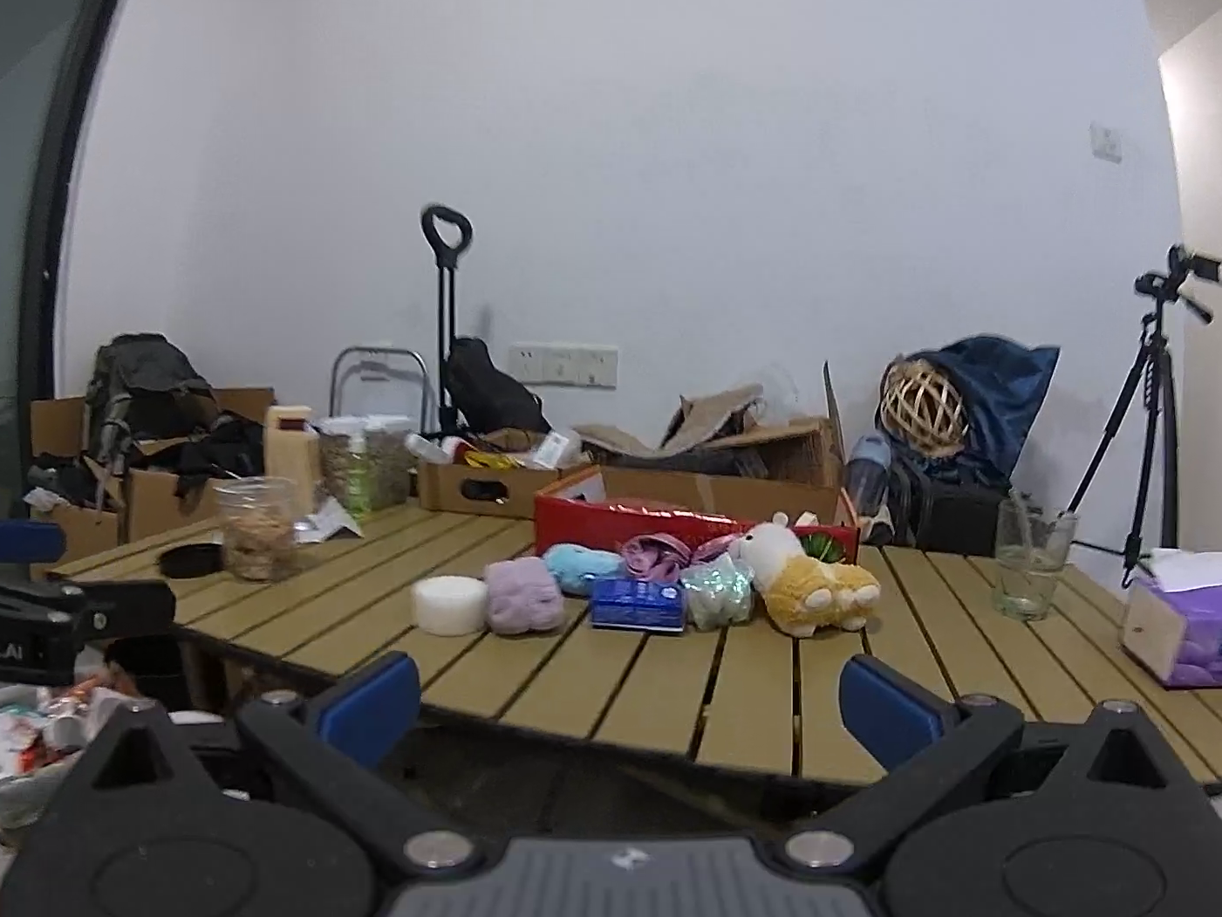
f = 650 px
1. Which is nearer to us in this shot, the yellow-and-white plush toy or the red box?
yellow-and-white plush toy
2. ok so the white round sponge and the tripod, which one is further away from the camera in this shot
tripod
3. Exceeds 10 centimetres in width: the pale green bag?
Nope.
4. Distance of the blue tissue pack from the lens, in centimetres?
50.9
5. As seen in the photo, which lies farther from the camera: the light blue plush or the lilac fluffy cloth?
light blue plush
